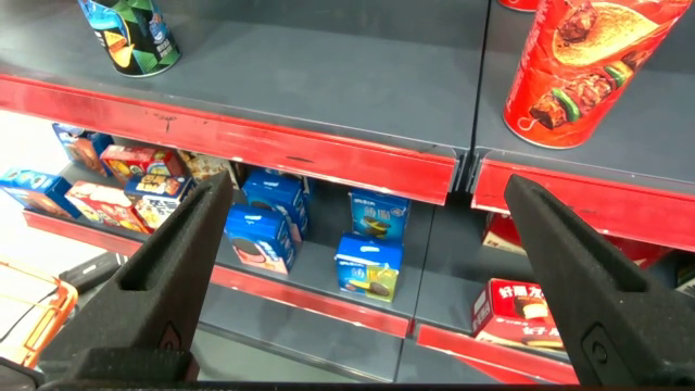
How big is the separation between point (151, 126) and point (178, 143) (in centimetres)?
3.0

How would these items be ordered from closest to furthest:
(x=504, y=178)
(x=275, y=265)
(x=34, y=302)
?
(x=504, y=178) → (x=275, y=265) → (x=34, y=302)

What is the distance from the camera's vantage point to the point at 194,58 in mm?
359

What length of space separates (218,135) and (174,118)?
45mm

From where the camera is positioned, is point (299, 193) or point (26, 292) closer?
point (299, 193)

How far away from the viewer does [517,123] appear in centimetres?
27.2

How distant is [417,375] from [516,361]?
0.393 metres

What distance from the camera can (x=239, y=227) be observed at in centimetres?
57.3

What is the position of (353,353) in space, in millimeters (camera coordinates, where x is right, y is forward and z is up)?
(18, 954, -430)

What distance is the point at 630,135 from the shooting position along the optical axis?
0.277 m

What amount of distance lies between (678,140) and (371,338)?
0.845 metres

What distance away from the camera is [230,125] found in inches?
11.98

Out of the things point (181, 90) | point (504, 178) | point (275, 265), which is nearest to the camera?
point (504, 178)

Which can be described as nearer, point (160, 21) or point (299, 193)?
point (160, 21)

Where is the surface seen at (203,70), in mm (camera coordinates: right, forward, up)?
(-139, 346, 120)

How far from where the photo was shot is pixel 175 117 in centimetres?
31.7

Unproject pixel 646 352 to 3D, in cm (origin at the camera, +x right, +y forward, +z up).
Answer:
(5.4, 6.4, -2.9)

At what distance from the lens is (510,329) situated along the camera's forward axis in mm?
540

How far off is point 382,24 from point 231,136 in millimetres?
207

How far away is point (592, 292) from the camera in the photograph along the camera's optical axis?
0.259 ft

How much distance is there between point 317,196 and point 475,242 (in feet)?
1.079

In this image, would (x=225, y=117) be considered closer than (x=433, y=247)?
Yes

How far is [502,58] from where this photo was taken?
0.340m
